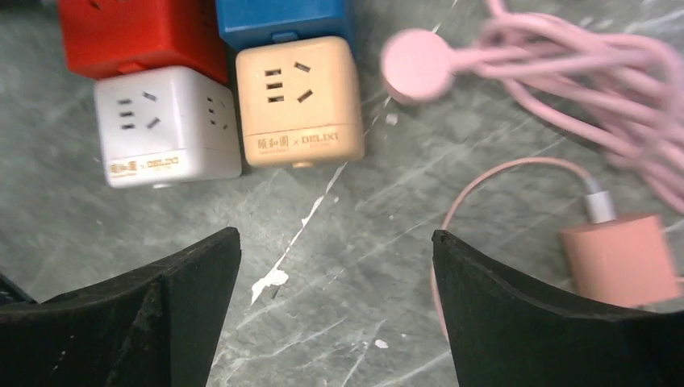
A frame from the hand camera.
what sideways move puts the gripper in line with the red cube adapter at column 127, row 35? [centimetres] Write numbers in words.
Left: ten centimetres

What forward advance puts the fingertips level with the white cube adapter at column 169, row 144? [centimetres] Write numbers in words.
Five centimetres

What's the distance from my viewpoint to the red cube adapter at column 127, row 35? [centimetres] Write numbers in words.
Sixteen centimetres

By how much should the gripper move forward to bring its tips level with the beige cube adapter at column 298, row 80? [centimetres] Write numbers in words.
Six centimetres

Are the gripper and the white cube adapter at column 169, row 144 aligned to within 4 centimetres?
No

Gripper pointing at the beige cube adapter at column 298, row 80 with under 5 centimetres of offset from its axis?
Yes

